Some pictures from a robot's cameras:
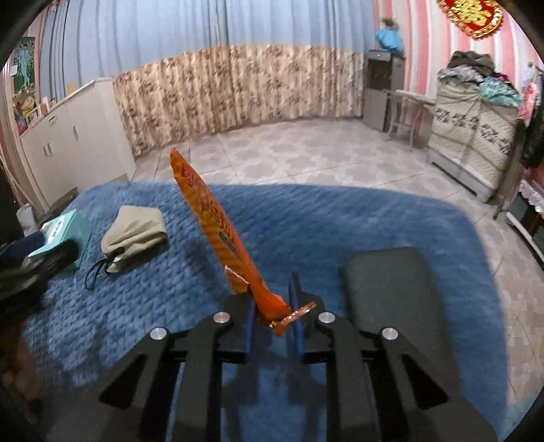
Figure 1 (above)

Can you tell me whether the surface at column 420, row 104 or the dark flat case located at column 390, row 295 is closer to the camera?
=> the dark flat case located at column 390, row 295
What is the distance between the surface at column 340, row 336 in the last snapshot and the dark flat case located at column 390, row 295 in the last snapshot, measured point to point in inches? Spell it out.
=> four inches
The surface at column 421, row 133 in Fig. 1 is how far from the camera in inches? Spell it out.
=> sixty-seven inches
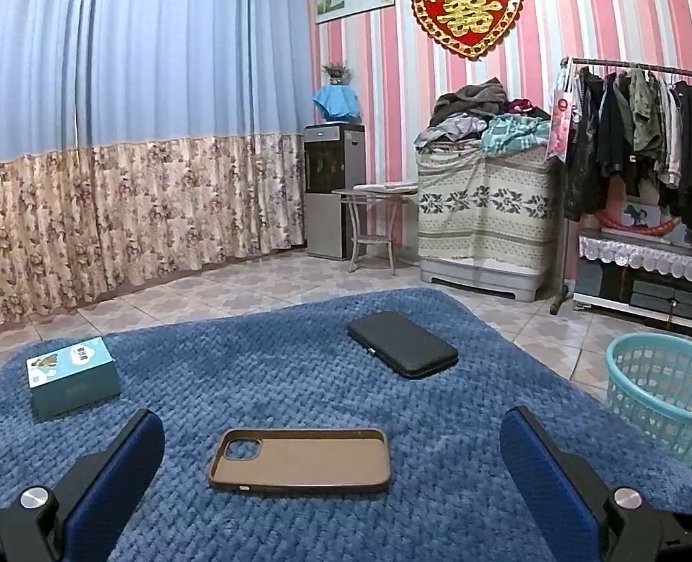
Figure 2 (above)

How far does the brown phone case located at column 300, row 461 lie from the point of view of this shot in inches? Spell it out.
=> thirteen inches
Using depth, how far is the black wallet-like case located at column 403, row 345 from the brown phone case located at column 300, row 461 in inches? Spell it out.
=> nine inches
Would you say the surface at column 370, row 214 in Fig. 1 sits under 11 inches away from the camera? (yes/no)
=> yes
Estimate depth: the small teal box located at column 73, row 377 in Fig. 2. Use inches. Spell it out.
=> fourteen inches
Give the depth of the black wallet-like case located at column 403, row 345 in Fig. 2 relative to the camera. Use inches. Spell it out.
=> twenty inches
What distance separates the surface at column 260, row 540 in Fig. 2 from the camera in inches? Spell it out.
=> ten inches
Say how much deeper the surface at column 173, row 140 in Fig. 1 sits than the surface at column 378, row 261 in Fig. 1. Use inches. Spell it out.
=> seventy inches
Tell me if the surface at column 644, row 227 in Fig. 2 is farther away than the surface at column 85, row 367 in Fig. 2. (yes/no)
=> yes
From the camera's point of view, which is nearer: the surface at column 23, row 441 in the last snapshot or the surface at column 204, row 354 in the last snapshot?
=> the surface at column 23, row 441 in the last snapshot
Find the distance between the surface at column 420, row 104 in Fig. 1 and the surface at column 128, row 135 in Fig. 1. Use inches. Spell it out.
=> one hundred twenty-one inches
